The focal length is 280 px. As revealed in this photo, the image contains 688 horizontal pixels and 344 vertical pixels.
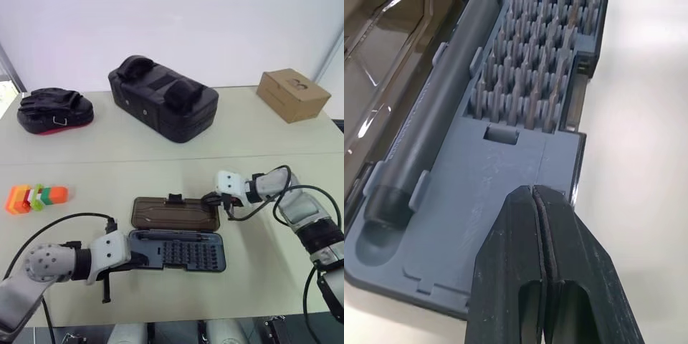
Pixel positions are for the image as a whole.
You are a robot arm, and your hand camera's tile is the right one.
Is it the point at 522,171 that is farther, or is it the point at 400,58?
the point at 400,58

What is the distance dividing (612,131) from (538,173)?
5.0cm

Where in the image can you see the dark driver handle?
(430, 118)

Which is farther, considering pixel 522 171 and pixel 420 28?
pixel 420 28

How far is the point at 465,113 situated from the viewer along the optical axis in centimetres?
13.1

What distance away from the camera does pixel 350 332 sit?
0.102 m

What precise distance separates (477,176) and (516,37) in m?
0.082

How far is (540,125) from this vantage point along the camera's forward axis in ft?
0.421

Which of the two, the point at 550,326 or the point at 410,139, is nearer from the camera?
the point at 550,326

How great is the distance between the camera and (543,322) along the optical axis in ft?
0.202

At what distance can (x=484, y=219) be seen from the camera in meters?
0.106

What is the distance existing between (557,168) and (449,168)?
0.045 m

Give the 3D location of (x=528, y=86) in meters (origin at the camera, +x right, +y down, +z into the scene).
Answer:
(0.006, -0.041, 0.137)

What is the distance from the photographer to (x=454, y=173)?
0.380ft

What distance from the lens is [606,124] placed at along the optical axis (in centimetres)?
14.3

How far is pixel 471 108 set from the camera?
13.3cm

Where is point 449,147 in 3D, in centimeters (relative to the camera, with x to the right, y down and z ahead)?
(-2.9, -1.1, 12.2)
